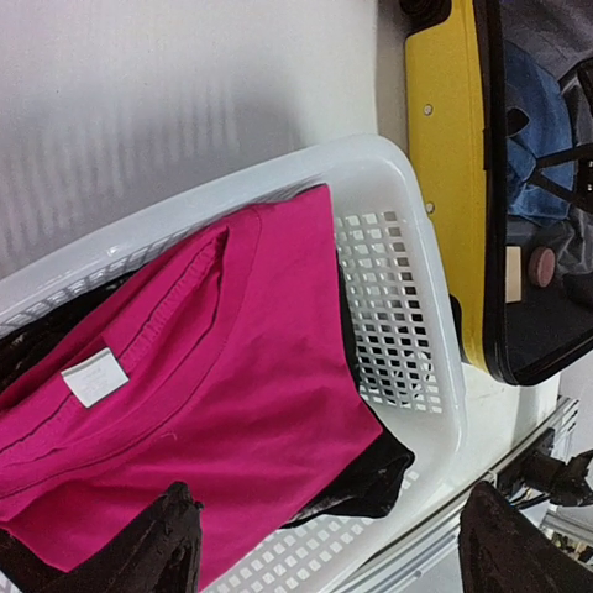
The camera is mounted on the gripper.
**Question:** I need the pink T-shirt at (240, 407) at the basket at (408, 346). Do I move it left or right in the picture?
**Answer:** Right

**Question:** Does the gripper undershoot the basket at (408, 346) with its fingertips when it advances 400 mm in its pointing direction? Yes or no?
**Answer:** No

